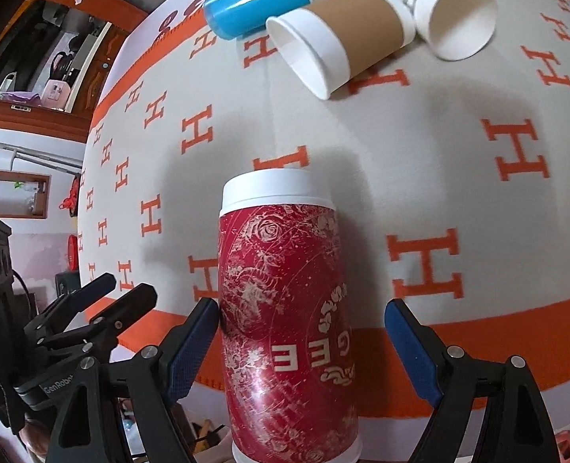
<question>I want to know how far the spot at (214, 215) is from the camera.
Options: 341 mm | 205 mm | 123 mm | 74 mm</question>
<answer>205 mm</answer>
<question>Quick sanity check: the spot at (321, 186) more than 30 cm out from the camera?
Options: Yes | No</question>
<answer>No</answer>
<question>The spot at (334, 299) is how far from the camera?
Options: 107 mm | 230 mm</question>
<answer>107 mm</answer>
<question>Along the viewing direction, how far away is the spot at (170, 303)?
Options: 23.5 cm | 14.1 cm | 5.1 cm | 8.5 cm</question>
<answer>23.5 cm</answer>
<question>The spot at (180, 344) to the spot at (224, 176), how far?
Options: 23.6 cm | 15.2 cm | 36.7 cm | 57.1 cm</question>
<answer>15.2 cm</answer>
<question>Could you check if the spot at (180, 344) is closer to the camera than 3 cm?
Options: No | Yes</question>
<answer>No</answer>
